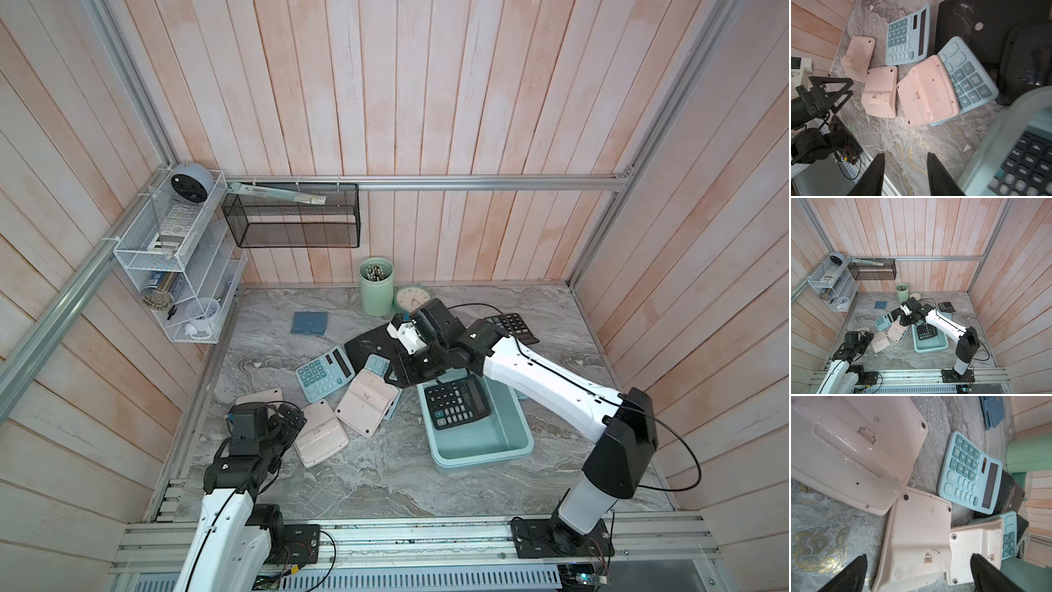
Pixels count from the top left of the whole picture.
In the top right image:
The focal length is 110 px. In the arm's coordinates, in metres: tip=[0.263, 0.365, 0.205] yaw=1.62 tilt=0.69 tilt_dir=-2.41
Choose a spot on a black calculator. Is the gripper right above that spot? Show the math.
Black calculator: at (1035, 169)
Spot straight below the gripper: (943, 124)
Gap right in the picture ~ 0.140 m
Gap up in the picture ~ -0.047 m
Picture right, in the arm's axes = (cos(yaw), sin(yaw)) = (cos(1.62), sin(1.62)) = (-0.049, 0.999)
Picture up, in the arm's axes = (-sin(yaw), cos(yaw)) = (-0.999, -0.049)
Move = gap right * picture right + gap up * picture up = 0.140 * (-0.049, 0.999) + (-0.047) * (-0.999, -0.049) = (0.040, 0.142) m
Target = tip + move = (0.263, 0.365) + (0.040, 0.142) = (0.303, 0.507) m
Length of the move = sqrt(0.040**2 + 0.142**2) = 0.148 m
Lined up (within 0.02 m)? 0.148 >= 0.02, so no
